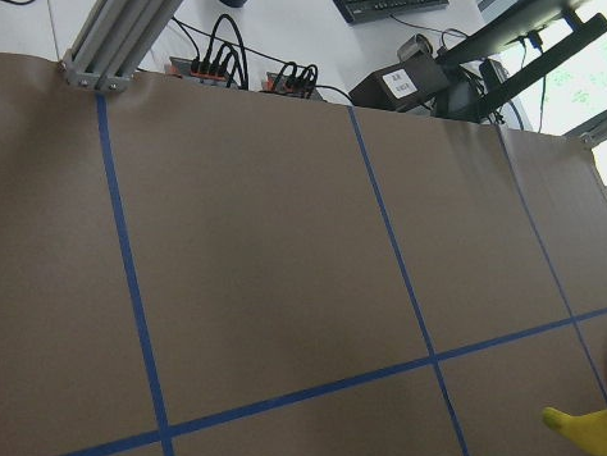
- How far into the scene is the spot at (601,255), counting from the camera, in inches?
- 48.0 in
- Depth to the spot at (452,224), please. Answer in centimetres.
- 94.1 cm
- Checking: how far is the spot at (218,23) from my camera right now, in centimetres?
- 90.4 cm
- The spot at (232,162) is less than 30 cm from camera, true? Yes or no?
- no
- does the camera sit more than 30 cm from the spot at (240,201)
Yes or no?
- yes
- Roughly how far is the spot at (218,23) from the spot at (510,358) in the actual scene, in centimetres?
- 67.1 cm
